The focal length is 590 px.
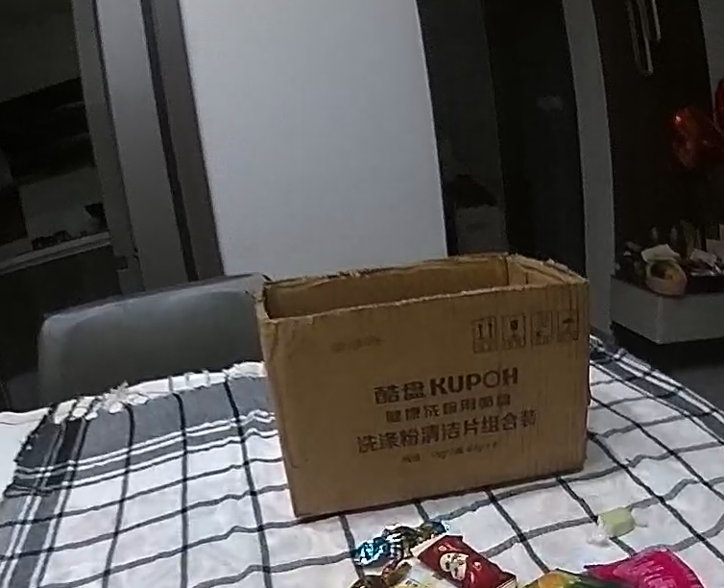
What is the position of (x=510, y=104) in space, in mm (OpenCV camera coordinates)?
(890, -1186, 3398)

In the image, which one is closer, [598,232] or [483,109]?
[598,232]

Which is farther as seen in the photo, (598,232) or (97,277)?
(97,277)

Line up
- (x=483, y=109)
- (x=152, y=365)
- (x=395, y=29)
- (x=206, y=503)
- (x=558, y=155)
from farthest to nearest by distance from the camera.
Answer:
(x=483, y=109) > (x=558, y=155) > (x=395, y=29) > (x=152, y=365) > (x=206, y=503)

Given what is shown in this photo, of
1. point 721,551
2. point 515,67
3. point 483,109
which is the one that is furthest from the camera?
point 483,109

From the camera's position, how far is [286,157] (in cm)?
146.9

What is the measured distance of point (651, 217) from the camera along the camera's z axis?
253.7cm

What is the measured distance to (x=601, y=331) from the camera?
277.9cm

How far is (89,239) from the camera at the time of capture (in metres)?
3.166

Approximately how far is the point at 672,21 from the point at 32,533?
3.033m

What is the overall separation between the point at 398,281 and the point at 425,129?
43.47 inches

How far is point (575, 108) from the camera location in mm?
2710

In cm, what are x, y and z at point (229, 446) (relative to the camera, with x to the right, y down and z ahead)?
(-12.7, 14.4, 54.2)

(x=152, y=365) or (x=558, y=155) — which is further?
(x=558, y=155)

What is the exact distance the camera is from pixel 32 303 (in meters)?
3.137

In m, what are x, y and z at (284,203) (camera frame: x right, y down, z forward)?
(-0.191, -0.236, 1.492)

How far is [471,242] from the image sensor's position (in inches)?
145.25

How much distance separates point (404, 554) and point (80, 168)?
11.971ft

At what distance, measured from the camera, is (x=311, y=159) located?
1.485 metres

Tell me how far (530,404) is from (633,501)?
10.9cm

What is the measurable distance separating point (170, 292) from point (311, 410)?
0.520m

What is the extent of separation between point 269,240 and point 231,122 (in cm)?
32.2

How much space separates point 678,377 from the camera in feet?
7.878
